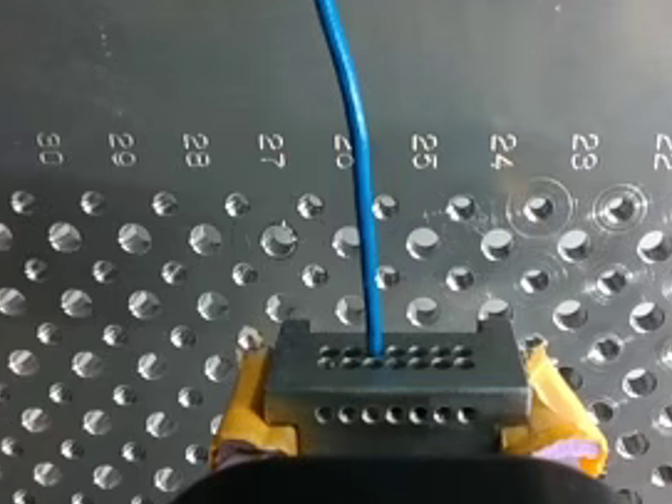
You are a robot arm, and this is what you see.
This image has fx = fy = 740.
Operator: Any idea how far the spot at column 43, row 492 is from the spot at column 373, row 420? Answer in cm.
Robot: 17.6 cm
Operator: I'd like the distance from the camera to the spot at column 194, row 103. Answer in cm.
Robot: 19.7 cm
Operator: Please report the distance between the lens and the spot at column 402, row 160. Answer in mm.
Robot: 193 mm
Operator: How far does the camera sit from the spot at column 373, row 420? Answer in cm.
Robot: 11.5 cm
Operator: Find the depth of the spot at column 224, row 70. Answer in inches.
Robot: 7.6 in
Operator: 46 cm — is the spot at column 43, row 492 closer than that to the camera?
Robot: yes
